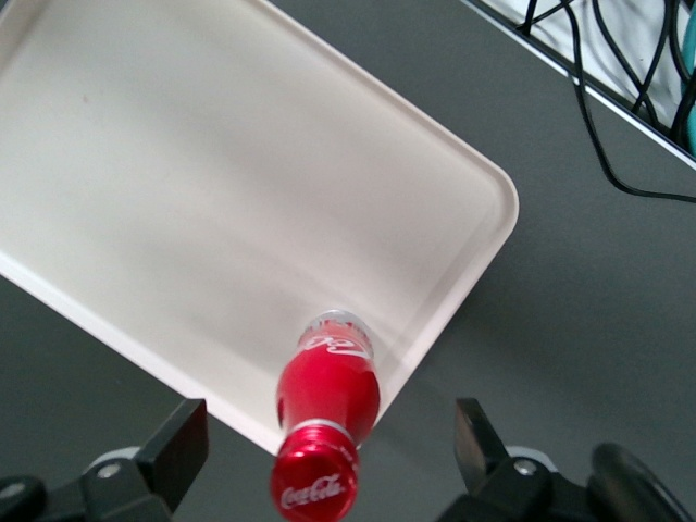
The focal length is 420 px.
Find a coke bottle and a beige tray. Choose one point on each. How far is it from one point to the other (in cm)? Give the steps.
Coke bottle: at (326, 392), depth ≈ 18.3 cm
Beige tray: at (218, 185), depth ≈ 30.7 cm
Offset in the image plane ≈ 14.3 cm
Depth offset = 30.7 − 18.3 = 12.4 cm
Total distance = √(offset in the image plane² + depth offset²) = √(14.3² + 12.4²) = 18.9 cm
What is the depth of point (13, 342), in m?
0.31
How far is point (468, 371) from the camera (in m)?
0.32
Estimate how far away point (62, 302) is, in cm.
30.7
